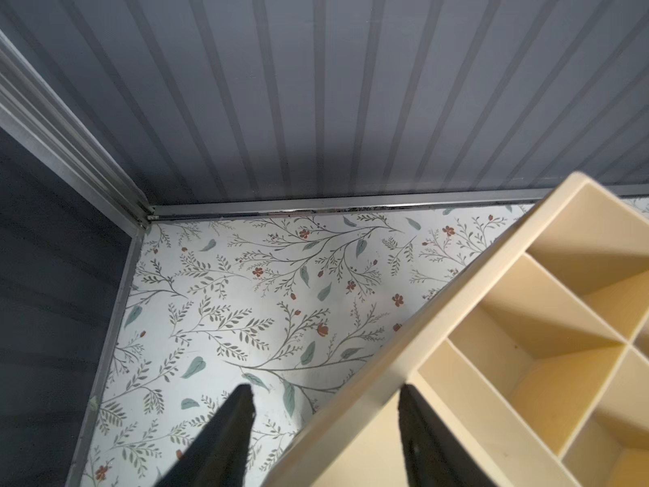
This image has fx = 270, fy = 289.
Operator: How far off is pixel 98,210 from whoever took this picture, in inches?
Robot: 16.0 in.
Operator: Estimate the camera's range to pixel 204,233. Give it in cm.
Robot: 43.9 cm.
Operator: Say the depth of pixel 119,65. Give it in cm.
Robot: 28.7 cm.
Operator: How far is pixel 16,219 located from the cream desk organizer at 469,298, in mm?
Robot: 437 mm.
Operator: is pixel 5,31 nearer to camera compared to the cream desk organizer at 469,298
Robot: No.
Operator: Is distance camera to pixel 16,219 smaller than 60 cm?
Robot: Yes.
